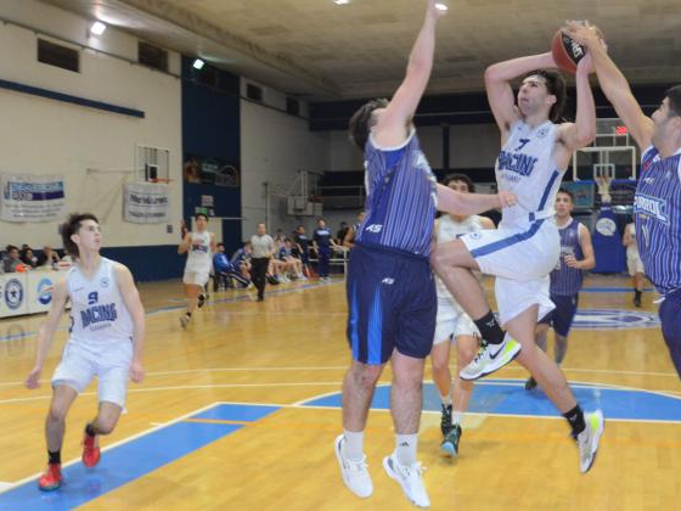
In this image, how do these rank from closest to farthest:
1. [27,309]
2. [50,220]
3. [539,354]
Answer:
[539,354], [27,309], [50,220]

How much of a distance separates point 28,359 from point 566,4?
51.0ft

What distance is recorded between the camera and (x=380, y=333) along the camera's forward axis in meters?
3.73

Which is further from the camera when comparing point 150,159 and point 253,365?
point 150,159

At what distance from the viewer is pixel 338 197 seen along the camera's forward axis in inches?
1286

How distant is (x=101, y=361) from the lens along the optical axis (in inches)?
208

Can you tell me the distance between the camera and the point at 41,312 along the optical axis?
15.7m

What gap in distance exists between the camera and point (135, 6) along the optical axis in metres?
19.1

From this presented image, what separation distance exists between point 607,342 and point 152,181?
50.0ft

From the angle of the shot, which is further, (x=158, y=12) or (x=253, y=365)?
(x=158, y=12)

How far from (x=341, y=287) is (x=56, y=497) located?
678 inches

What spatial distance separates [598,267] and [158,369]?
18.6 metres

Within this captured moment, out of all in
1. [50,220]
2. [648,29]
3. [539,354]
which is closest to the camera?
[539,354]

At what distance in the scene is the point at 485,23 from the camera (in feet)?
72.3

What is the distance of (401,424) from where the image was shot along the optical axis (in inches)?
154

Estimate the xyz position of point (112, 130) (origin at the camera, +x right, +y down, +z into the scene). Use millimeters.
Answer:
(-5915, -3237, 21401)

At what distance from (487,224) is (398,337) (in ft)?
10.1

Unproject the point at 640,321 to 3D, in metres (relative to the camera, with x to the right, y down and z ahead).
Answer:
(4.86, 1.07, 13.14)

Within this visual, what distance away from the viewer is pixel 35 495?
4760 mm

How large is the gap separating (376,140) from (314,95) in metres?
28.4

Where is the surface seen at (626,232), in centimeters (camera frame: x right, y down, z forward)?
(588, -46, 1664)

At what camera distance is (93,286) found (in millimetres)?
5389
